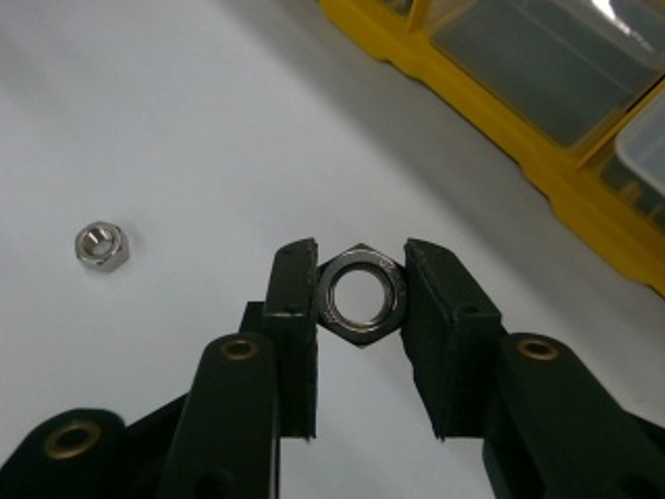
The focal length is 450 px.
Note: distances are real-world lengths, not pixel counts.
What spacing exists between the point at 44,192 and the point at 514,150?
0.816ft

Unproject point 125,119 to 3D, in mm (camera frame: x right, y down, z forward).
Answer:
(-116, -73, 249)

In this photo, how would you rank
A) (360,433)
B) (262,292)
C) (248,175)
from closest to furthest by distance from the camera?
(360,433) < (262,292) < (248,175)

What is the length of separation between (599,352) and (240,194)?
0.641 feet

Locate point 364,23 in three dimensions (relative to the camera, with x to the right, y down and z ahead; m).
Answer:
(0.019, -0.135, 0.270)

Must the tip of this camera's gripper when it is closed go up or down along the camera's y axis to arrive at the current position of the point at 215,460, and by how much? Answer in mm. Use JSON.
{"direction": "down", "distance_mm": 17}

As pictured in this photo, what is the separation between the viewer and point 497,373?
71 mm

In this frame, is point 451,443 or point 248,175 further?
point 248,175

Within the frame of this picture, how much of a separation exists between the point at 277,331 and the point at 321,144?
19.5 cm

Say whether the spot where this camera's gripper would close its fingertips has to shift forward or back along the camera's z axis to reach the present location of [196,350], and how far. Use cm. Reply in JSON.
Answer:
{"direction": "forward", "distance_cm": 9.0}

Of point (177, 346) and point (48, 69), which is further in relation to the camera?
point (48, 69)

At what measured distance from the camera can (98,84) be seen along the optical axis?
0.26m

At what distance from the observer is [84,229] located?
21.0cm

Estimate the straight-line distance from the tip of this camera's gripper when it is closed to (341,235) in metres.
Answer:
0.12

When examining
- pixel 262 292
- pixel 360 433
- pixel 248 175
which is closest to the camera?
pixel 360 433

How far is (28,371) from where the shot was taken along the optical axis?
0.19 meters

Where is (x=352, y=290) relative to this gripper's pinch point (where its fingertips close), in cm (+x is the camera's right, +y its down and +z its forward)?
(0.4, 1.3, 10.8)

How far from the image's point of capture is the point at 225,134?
0.25 metres

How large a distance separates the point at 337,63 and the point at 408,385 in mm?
195

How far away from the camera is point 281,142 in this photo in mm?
253

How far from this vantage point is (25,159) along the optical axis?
233 mm

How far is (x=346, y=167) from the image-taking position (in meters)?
0.25

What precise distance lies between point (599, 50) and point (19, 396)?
0.946 ft

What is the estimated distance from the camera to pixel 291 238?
230 mm

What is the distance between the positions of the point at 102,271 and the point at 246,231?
7.1 centimetres

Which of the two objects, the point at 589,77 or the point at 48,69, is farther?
the point at 48,69

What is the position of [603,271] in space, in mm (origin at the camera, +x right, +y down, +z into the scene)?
(141, 11, 238)
